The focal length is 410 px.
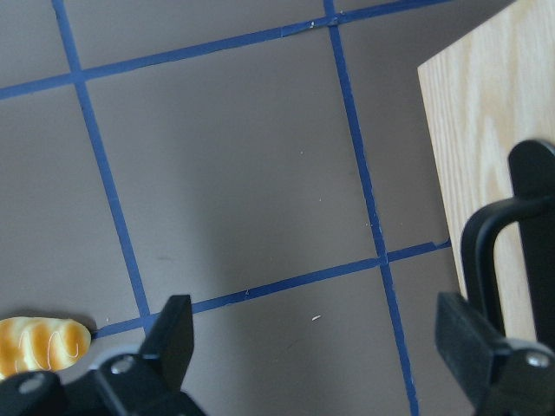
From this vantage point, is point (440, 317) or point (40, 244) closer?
point (440, 317)

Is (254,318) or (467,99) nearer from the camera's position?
(467,99)

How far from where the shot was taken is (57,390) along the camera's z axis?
3.66 inches

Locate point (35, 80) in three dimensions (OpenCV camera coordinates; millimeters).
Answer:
(-227, -115, 368)

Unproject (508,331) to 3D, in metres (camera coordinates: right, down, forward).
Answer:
(0.114, 0.064, 0.206)

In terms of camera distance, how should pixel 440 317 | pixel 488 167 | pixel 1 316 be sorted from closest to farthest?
pixel 440 317 < pixel 488 167 < pixel 1 316

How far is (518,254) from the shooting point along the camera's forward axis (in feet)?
0.604

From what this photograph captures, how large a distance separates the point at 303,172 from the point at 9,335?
0.303 m

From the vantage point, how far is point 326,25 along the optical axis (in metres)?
0.385

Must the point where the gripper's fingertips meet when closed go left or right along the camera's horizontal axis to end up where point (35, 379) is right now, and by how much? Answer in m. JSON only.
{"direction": "left", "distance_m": 0.069}

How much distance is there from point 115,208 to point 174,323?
0.292 m

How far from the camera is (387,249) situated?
1.333 ft

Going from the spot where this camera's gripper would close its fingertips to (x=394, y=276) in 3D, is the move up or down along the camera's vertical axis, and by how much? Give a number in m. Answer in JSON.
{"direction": "down", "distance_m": 0.032}

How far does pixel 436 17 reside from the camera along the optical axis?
39.3cm

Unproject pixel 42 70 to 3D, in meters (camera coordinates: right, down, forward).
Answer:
(-0.220, -0.124, 0.368)

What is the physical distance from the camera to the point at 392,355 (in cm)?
41.5

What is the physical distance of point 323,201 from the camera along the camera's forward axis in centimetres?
39.8

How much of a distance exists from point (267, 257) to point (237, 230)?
0.040 m

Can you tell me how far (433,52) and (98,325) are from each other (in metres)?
0.418

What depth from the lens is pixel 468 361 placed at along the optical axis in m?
0.119

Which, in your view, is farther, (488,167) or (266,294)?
(266,294)

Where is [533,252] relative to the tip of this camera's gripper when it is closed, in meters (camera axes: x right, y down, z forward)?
(0.088, -0.020, 0.002)

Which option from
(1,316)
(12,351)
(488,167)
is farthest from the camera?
(1,316)

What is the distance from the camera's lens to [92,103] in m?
0.374

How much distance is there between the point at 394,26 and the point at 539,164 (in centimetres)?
28.9

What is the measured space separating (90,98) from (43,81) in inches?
1.72

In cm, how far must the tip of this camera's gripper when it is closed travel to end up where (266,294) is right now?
24.7
